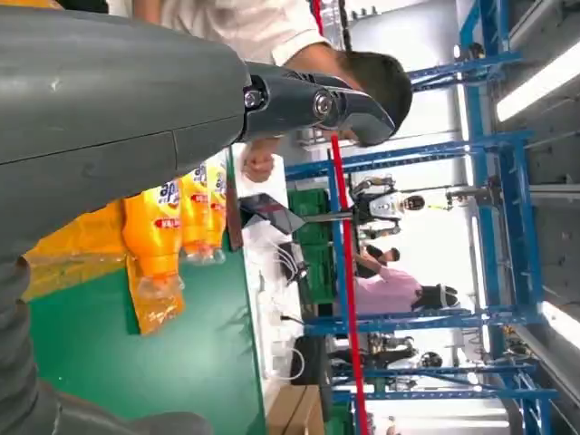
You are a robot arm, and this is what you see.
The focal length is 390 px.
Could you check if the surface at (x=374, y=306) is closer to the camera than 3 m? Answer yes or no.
Yes.
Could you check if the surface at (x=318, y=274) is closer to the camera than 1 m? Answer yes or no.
No.
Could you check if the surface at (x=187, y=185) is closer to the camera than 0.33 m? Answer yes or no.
No.
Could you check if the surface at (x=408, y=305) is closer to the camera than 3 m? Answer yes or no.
Yes.
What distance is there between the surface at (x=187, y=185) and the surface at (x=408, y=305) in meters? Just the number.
2.13
